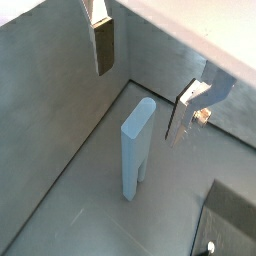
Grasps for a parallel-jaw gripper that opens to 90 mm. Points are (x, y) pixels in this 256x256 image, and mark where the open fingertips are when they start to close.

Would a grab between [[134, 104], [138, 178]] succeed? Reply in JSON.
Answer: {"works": true}

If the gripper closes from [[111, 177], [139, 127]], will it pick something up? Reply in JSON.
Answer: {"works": false, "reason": "finger_hits_object"}

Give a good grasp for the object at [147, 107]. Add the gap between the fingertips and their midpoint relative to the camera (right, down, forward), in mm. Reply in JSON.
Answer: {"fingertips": [[115, 133], [159, 141]], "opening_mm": 58, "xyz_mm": [16, 8, 206]}

